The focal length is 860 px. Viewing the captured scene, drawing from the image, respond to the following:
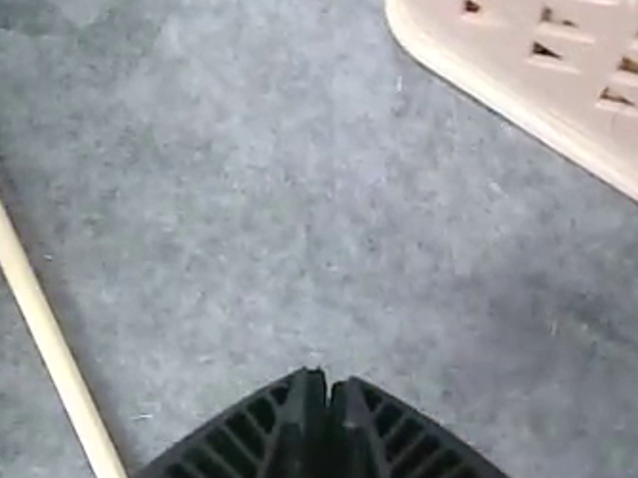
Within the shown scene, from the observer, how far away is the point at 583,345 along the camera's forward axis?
18.1 cm

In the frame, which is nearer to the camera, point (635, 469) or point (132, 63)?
point (635, 469)

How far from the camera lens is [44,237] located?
202 mm

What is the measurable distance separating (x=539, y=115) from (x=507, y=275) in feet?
0.117

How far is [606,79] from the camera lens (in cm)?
14.8

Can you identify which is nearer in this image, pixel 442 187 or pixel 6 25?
pixel 442 187

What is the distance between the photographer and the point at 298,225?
7.64 inches

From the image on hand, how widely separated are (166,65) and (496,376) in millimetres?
104

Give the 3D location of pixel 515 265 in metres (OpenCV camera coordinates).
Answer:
(0.043, 0.006, 0.186)

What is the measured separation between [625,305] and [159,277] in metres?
0.103

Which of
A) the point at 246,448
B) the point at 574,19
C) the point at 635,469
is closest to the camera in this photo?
the point at 246,448

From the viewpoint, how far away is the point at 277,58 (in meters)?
0.201

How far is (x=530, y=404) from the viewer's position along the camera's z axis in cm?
18.0

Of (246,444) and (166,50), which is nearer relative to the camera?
(246,444)

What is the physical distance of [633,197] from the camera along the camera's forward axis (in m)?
0.183

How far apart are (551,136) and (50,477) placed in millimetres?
132

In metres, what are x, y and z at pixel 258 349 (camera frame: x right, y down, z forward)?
(-0.013, 0.024, 0.191)

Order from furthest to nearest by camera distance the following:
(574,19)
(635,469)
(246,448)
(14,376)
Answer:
(14,376) → (635,469) → (574,19) → (246,448)

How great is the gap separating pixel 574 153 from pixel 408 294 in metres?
0.047

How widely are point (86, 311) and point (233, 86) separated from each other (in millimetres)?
61

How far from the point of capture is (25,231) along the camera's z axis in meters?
0.203

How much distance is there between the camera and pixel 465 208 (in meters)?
0.189

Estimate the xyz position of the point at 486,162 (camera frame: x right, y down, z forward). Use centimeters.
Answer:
(3.8, -1.7, 19.0)
